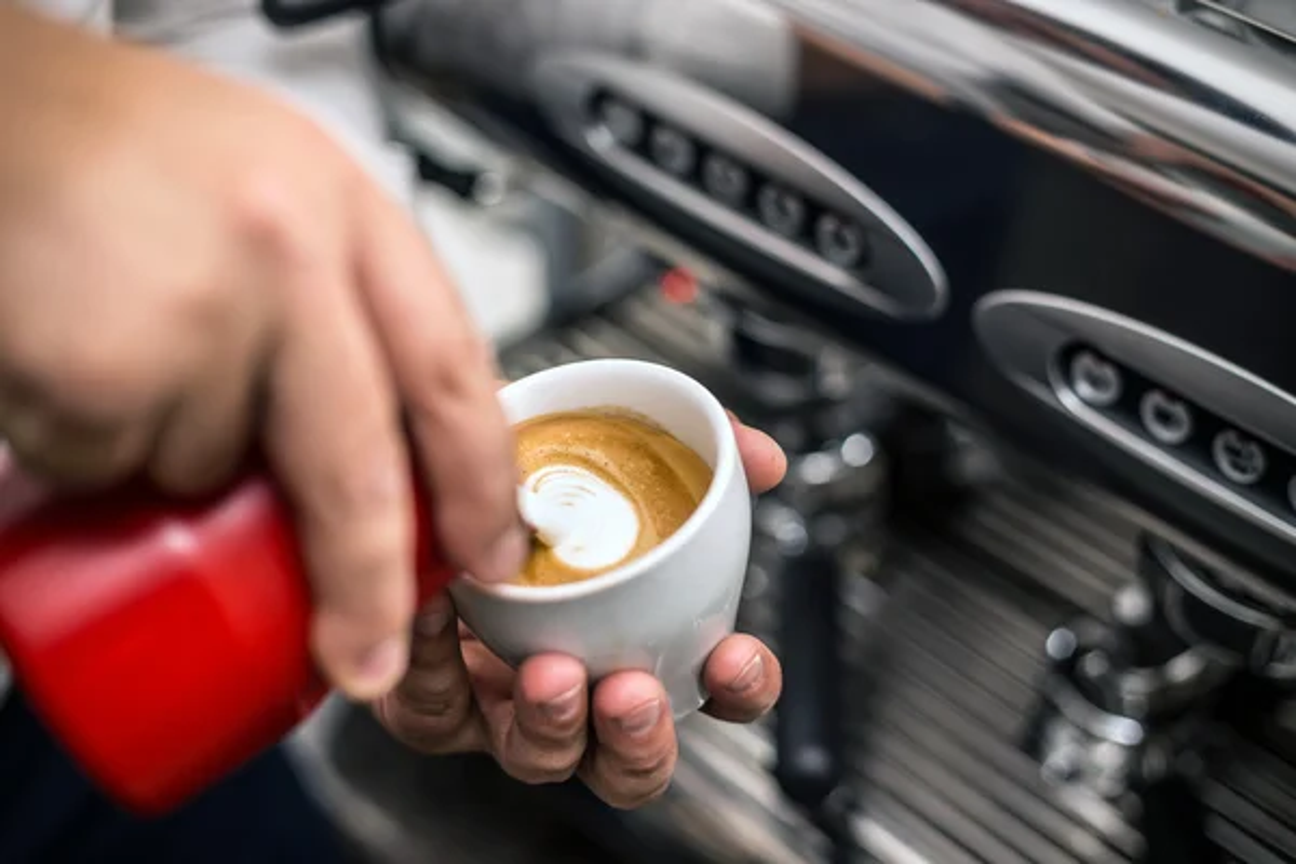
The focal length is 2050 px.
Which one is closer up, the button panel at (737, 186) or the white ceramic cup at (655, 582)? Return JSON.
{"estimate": "white ceramic cup"}

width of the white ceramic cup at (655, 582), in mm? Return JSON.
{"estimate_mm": 86}

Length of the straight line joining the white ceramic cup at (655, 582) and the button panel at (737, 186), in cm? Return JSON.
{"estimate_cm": 19.4}

